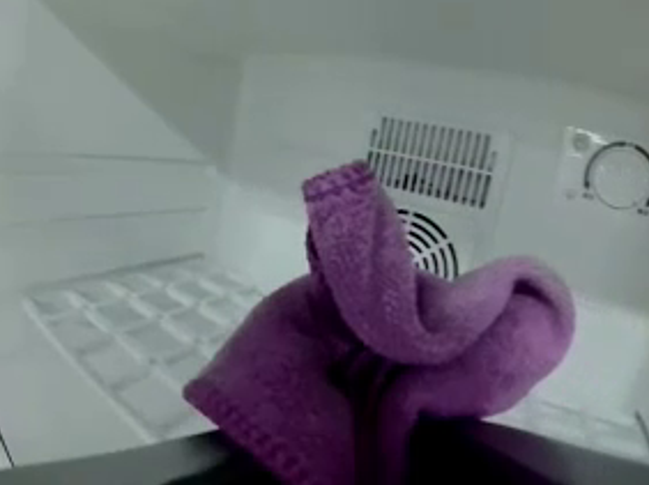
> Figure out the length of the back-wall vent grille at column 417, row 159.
around 8.4 cm
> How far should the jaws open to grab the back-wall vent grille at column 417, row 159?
around 4.8 cm
